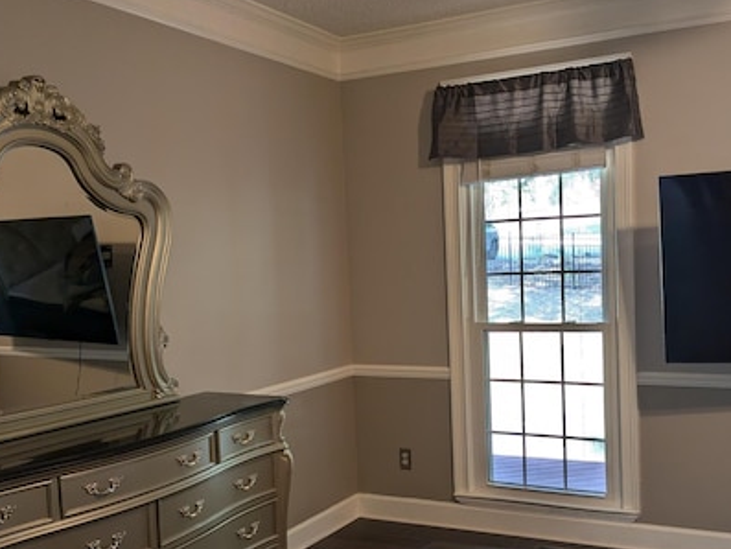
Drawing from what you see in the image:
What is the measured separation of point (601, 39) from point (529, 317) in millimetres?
1435

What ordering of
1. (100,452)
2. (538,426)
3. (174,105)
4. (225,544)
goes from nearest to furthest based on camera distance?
(100,452), (225,544), (174,105), (538,426)

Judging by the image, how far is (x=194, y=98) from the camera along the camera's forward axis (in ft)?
12.1

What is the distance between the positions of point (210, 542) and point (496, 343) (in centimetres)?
203

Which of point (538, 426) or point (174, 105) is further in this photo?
point (538, 426)

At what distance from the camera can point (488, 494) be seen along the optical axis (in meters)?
4.32

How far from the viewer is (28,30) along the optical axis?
9.82ft

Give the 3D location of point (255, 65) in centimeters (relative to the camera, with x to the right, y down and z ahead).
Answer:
(-54, -102, 407)

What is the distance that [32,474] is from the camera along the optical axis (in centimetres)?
229

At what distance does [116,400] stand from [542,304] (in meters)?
2.18

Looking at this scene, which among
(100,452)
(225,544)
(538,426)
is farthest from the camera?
(538,426)

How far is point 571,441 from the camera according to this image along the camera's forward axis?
4.11 meters

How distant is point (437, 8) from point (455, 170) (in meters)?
0.82

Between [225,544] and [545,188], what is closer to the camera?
[225,544]

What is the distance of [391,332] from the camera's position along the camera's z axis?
4610 millimetres

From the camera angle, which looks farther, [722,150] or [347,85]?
[347,85]

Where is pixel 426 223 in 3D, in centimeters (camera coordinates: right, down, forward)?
(34, -28, 446)

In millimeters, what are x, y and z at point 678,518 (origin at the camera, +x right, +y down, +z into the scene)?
(1536, 1197, 3818)

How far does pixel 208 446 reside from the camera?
289 cm

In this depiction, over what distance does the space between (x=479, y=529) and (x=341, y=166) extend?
218 cm

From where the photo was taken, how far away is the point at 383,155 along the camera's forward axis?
4.59 metres

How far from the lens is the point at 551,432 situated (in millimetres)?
4171

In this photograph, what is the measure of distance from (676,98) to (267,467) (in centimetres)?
252
